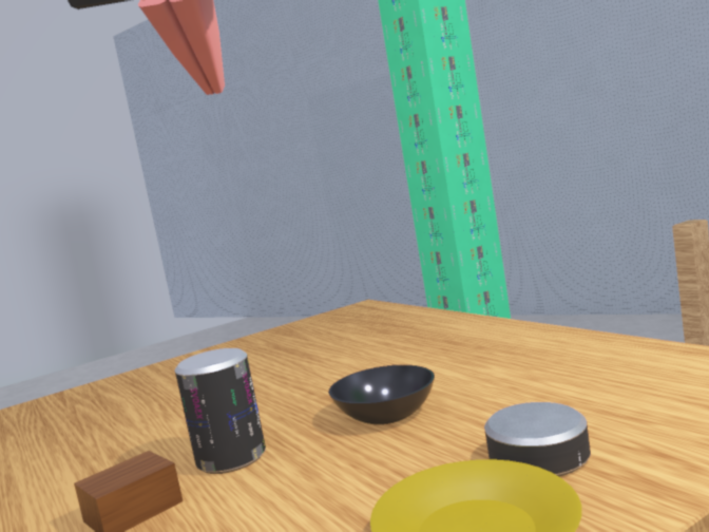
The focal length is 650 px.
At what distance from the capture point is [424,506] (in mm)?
502

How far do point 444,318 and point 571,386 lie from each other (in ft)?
1.327

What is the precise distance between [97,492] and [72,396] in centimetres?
51.8

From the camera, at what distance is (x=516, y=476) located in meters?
0.508

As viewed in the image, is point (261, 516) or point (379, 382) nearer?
point (261, 516)

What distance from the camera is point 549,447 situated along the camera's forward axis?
0.519m

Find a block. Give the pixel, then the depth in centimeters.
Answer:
[129,493], 55.9 centimeters

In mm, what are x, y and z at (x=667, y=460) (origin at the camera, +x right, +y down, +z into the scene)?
(251, 156, 525)

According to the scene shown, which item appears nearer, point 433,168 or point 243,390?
point 243,390

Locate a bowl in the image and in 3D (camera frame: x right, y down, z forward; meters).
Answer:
[383,388], at (0.034, 0.145, 0.760)

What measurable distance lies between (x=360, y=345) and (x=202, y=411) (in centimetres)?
42.7

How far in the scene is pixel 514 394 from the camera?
2.351 feet

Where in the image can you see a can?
(221, 411)

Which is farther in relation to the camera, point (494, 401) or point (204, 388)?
point (494, 401)

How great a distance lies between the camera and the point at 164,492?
0.581m

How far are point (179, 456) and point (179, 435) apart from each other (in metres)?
0.066

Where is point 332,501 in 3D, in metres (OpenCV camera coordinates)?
(-0.018, 0.200, 0.547)

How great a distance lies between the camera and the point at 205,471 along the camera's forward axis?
0.641 metres

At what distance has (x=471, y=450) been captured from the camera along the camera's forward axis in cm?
60.0

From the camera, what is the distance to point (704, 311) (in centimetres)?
154.1
